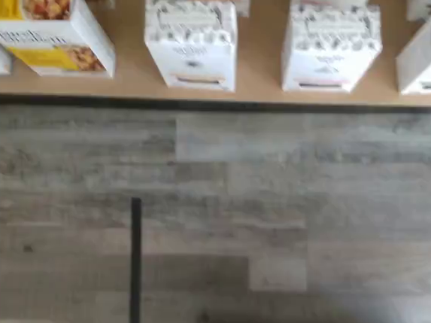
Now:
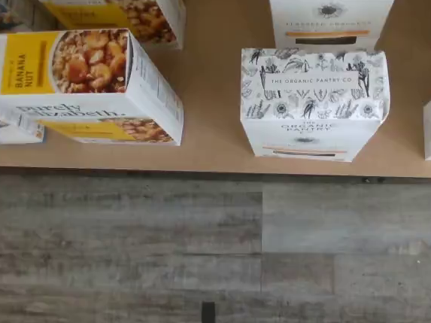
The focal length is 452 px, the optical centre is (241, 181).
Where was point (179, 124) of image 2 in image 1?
[111, 60]
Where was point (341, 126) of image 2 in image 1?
[210, 50]
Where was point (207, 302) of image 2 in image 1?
[135, 197]
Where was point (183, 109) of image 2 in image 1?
[115, 51]
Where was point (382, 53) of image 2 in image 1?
[230, 2]
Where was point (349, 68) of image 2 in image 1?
[210, 11]
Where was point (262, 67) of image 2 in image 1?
[159, 9]
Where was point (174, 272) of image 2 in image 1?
[110, 176]
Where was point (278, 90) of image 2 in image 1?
[168, 24]
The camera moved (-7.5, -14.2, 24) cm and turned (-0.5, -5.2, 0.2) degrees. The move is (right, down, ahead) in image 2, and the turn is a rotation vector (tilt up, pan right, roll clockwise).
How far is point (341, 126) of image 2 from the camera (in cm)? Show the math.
Match in image 1: (210, 50)
Lens distortion: small
Corrected for the turn = (210, 50) rotated by (0.5, 5.2, -0.2) degrees = (251, 46)
Disparity in x = 251 - 341 = -90 px
Pixels from centre = 251 - 241 = 10 px
Depth = (focal length * move right - pixels from centre * move ahead) / disparity = (452 * (-7.5) - 10 * 24) / (-90) = (-3390 - 240) / (-90) = -3630 / (-90) = 40.3 cm
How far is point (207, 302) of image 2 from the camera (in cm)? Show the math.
Match in image 1: (135, 197)
Lens distortion: small
Corrected for the turn = (135, 197) rotated by (0.5, 5.2, -0.2) degrees = (178, 193)
Disparity in y = 193 - 302 = -109 px
Pixels from centre = 193 - 181 = 12 px
Depth = (focal length * move down - pixels from centre * move ahead) / disparity = (452 * (-14.2) - 12 * 24) / (-109) = (-6418.4 - 288) / (-109) = -6706.4 / (-109) = 61.5 cm
